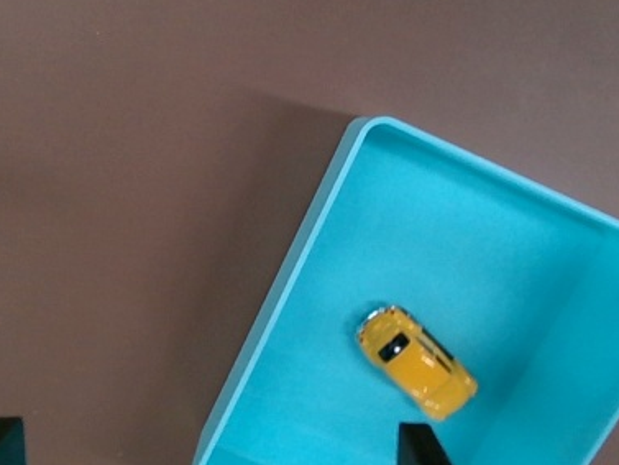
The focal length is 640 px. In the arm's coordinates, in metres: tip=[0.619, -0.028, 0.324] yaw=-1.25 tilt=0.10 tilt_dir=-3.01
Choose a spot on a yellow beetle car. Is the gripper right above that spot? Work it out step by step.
Yellow beetle car: pixel (398, 345)
Where the gripper would land: (248, 190)
Offset right in the picture ≈ 0.112 m
Offset up in the picture ≈ -0.114 m
Picture right, in the arm's axes = (cos(yaw), sin(yaw)) = (cos(-1.25), sin(-1.25)) = (0.315, -0.949)
Picture up, in the arm's axes = (-sin(yaw), cos(yaw)) = (0.949, 0.315)
Move = offset right × picture right + offset up × picture up = 0.112 × (0.315, -0.949) + (-0.114) × (0.949, 0.315) = (-0.073, -0.142) m
Target = tip + move = (0.619, -0.028) + (-0.073, -0.142) = (0.546, -0.170) m
Distance to move = √((-0.073)² + (-0.142)²) = 0.160 m
Lined up (within 0.02 m)? 0.160 ≥ 0.02, so no
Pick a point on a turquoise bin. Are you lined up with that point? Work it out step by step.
Turquoise bin: pixel (559, 301)
Where the gripper would land: (248, 190)
Offset right in the picture ≈ 0.242 m
Offset up in the picture ≈ -0.090 m
Picture right, in the arm's axes = (cos(yaw), sin(yaw)) = (cos(-1.25), sin(-1.25)) = (0.315, -0.949)
Picture up, in the arm's axes = (-sin(yaw), cos(yaw)) = (0.949, 0.315)
Move = offset right × picture right + offset up × picture up = 0.242 × (0.315, -0.949) + (-0.090) × (0.949, 0.315) = (-0.009, -0.258) m
Target = tip + move = (0.619, -0.028) + (-0.009, -0.258) = (0.610, -0.286) m
Distance to move = √((-0.009)² + (-0.258)²) = 0.258 m
Lined up (within 0.02 m)? 0.258 ≥ 0.02, so no
